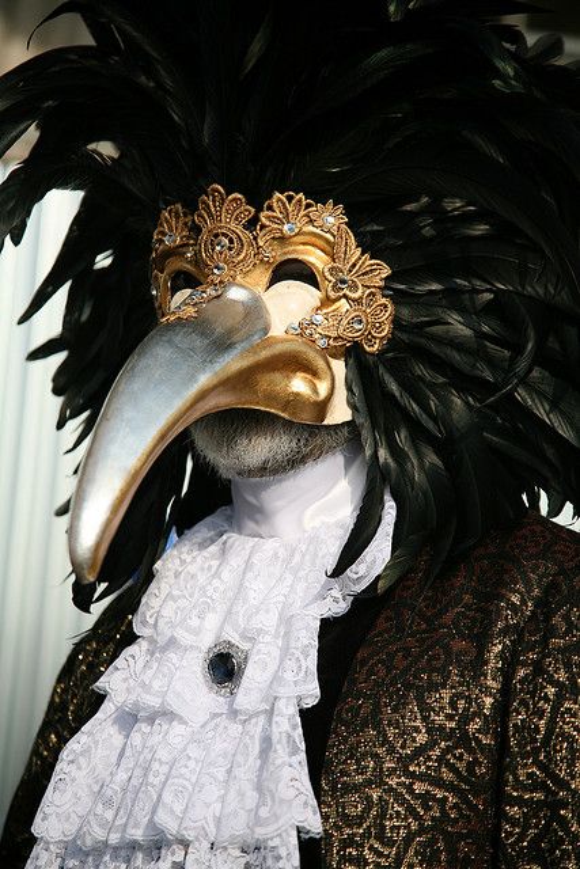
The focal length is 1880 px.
I'd like to know the width of the gold venetian mask @ 230,340. In centimeters, please.
17
distance from camera to the gold filigree ornament @ 261,258? In centimeters, please.
136
Camera-to-white neck fabric @ 194,729 range? In centimeters, please.
133
